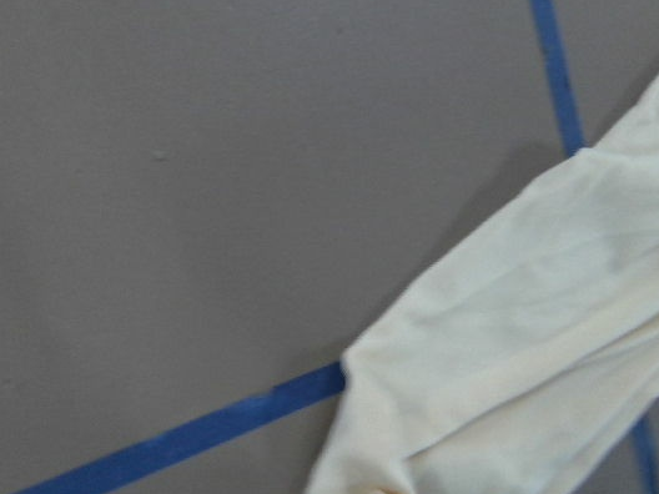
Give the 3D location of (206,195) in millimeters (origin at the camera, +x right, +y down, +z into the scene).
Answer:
(-36, -15, 171)

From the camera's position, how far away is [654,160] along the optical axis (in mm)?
210

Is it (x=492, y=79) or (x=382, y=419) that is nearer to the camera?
(x=382, y=419)

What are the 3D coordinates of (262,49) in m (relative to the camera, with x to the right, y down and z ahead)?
(-0.020, -0.060, 0.177)

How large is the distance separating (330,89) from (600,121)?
0.357 ft

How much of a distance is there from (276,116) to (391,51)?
0.150ft

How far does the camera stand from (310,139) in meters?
0.182

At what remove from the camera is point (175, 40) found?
0.554ft

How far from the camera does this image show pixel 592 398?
207mm

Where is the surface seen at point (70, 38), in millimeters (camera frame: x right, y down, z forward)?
(-71, -57, 160)

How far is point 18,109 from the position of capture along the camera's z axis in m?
0.155

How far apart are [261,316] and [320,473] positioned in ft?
0.163

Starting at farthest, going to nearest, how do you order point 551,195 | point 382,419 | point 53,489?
point 551,195 → point 382,419 → point 53,489

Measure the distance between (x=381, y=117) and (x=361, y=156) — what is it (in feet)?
0.049

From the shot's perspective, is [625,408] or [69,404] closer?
[69,404]

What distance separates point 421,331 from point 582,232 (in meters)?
0.071

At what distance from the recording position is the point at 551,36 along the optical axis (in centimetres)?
21.3

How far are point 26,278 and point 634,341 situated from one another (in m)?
0.203

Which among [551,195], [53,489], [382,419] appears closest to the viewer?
[53,489]

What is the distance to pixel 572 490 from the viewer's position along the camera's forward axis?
0.699ft

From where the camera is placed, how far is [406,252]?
0.192 meters

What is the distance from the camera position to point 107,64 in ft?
0.533
